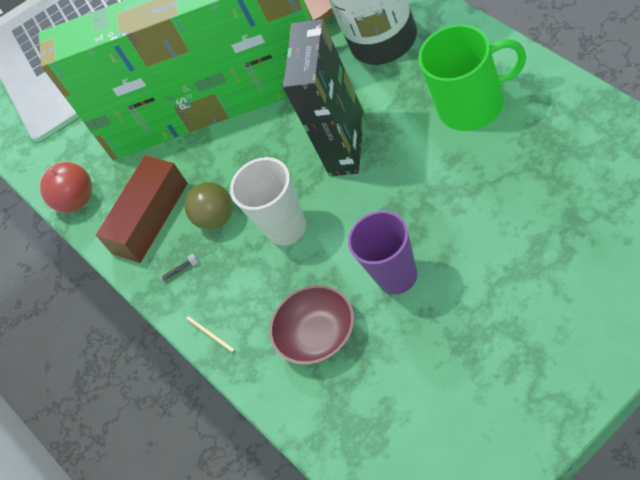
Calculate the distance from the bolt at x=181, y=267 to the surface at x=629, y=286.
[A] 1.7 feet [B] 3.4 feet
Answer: A
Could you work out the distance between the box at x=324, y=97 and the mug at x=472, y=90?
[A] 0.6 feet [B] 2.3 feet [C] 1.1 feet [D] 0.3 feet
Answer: A
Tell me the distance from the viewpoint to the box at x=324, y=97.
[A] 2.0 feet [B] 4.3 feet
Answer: B
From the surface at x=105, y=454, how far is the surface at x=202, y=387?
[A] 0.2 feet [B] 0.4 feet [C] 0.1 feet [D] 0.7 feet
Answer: D
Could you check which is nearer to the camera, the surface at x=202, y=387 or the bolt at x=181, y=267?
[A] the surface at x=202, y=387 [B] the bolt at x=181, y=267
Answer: B
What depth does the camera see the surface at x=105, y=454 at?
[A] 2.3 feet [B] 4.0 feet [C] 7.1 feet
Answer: C
